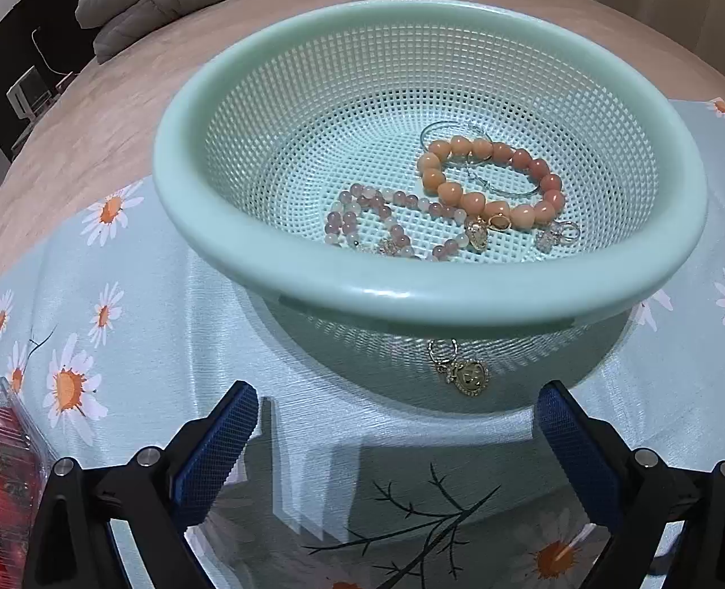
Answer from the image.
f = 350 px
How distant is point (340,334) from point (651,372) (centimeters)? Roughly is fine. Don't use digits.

Fourteen centimetres

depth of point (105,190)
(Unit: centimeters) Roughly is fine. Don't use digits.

Twenty-two centimetres

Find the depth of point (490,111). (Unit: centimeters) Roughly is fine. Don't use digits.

Nineteen centimetres

